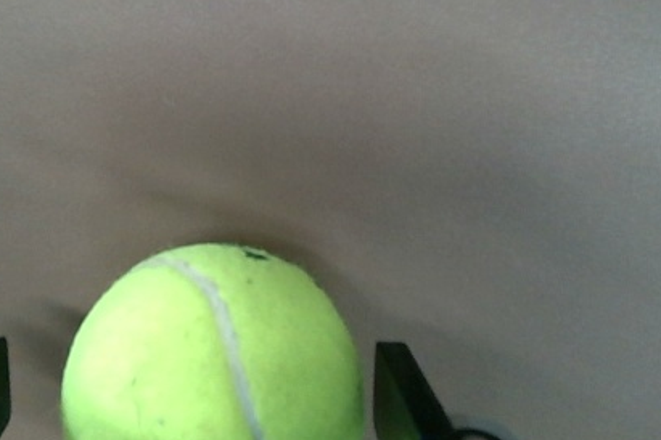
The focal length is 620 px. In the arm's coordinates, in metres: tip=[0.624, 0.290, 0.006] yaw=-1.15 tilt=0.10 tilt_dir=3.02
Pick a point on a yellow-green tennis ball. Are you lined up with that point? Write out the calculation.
Yellow-green tennis ball: at (211, 384)
Where the gripper would land: (197, 355)
Error right in the image ≈ 0.008 m
Error up in the image ≈ 0.022 m, after correcting for the viewing angle (in raw pixels, the point is below the landing spot)
Image right, in the arm's axes = (cos(yaw), sin(yaw)) = (cos(-1.15), sin(-1.15)) = (0.408, -0.913)
Image up, in the arm's axes = (-sin(yaw), cos(yaw)) = (0.913, 0.408)
Move = error right * image right + error up * image up = 0.008 * (0.408, -0.913) + 0.022 * (0.913, 0.408) = (0.023, 0.002) m
New position = tip + move = (0.624, 0.290) + (0.023, 0.002) = (0.647, 0.292) m
Length of the move = sqrt(0.023^2 + 0.002^2) = 0.023 m
Lined up (within 0.02 m)? 0.023 >= 0.02, so no
